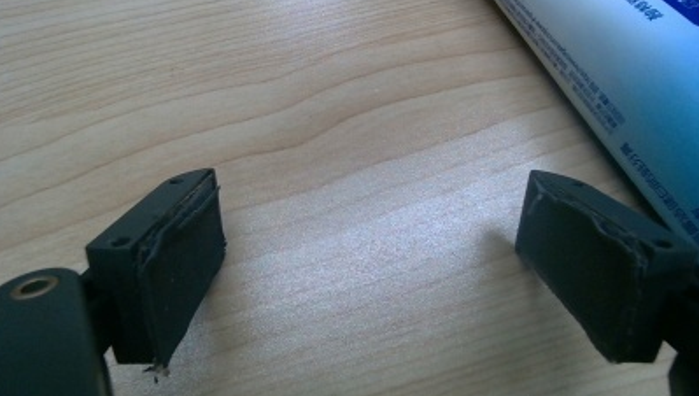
| the tube at (640,83) distance to camera | 98 mm. |
| lens-to-spot at (566,37) distance | 114 mm. |
| the spot at (0,127) camera depth | 118 mm. |
